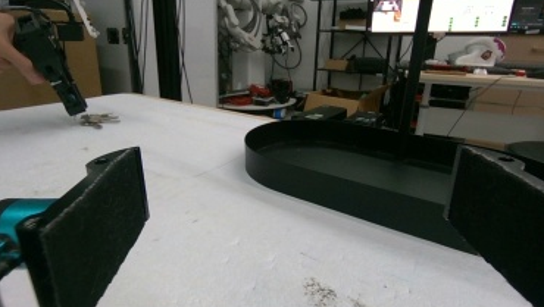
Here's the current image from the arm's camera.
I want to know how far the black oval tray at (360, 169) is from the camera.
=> The camera is 0.34m from the black oval tray at (360, 169).
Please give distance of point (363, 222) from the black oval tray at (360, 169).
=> It comes to 0.11m.
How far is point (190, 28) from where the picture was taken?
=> Close to 2.43m.
